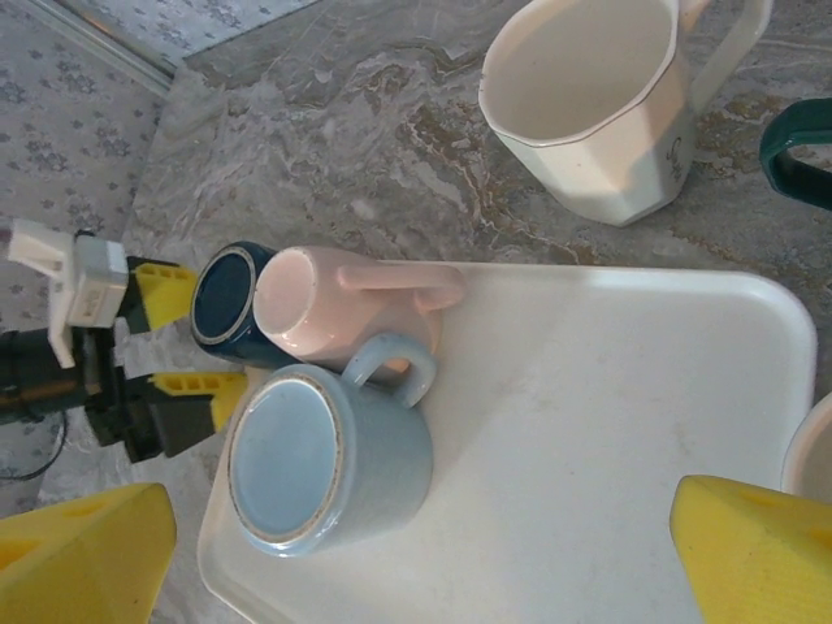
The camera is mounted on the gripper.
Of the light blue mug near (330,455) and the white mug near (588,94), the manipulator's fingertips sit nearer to the light blue mug.
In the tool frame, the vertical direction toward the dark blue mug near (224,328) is down.
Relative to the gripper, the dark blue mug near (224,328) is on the left.
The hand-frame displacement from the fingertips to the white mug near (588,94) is 8cm to the right, 6cm up and 19cm forward.
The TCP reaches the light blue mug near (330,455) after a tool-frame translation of 4cm to the left, 10cm down and 13cm forward.
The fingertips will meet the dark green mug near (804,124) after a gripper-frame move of 13cm to the right, 6cm up and 11cm forward.
